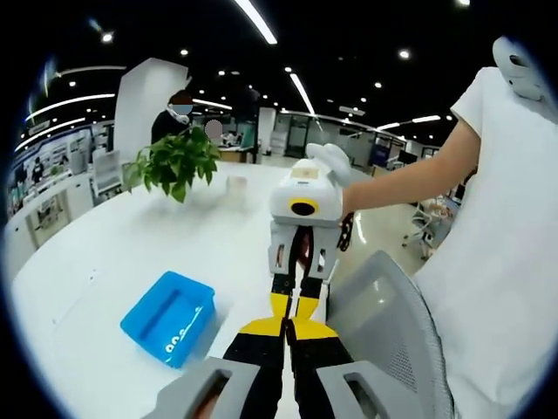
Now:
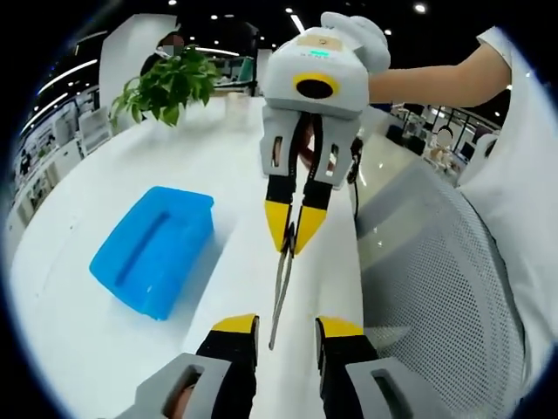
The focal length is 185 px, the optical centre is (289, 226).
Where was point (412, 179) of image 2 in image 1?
[373, 270]
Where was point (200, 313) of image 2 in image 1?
hidden
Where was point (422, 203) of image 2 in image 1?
[379, 291]
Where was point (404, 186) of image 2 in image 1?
[367, 275]
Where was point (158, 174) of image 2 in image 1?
[168, 246]
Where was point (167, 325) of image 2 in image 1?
[180, 372]
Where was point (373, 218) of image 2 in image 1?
[342, 301]
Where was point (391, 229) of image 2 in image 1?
[354, 310]
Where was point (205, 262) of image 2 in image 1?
[208, 333]
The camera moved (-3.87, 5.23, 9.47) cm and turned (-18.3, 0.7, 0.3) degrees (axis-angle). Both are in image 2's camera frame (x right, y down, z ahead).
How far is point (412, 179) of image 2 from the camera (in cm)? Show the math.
In image 1: (373, 270)
Lens distortion: too large to triangulate
Estimated depth ~ 23.8 cm
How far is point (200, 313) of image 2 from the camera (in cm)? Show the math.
In image 1: hidden, so can't triangulate
Estimated depth ~ 17.2 cm
